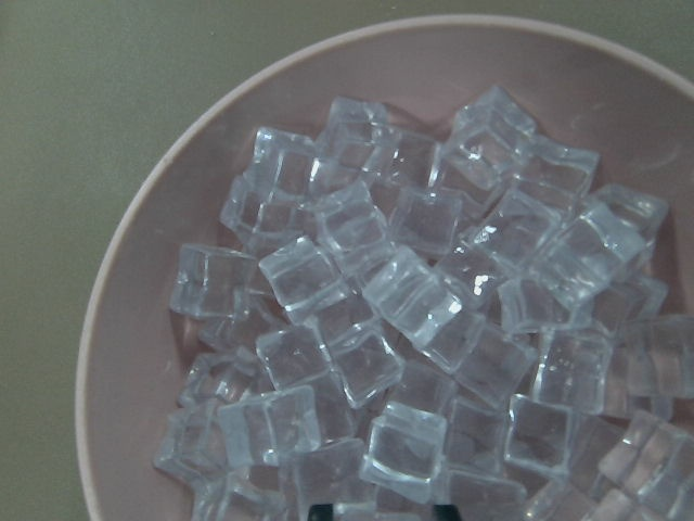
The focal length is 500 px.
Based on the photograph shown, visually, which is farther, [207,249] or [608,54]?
[207,249]

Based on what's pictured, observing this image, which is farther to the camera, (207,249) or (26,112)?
(26,112)

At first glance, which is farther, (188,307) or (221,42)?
(221,42)

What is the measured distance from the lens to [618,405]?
0.162 meters

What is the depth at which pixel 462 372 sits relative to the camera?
16.9 cm

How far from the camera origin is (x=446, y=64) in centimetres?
16.3

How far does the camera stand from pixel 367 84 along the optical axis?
0.551ft

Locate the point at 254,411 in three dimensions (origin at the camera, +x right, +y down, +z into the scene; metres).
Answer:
(-0.030, 0.048, 0.164)

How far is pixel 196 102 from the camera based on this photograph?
277mm

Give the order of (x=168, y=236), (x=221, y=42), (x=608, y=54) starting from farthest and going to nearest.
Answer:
(x=221, y=42), (x=168, y=236), (x=608, y=54)

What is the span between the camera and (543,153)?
173 mm

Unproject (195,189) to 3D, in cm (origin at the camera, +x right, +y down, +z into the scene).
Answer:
(-4.9, -2.4, 16.4)

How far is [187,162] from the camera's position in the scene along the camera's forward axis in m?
0.157

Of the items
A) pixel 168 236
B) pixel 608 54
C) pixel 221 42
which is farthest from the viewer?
pixel 221 42

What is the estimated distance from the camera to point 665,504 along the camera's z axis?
0.147 meters

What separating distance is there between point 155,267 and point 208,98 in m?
0.148

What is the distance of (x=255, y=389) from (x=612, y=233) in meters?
0.130

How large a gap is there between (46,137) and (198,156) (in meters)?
0.186

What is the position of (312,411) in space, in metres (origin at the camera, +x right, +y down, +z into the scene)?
(-0.011, 0.048, 0.163)

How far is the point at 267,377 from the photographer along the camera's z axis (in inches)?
6.87

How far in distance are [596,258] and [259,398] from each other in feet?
0.392

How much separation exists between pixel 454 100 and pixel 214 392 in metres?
0.131

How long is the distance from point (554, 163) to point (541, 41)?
1.64 inches
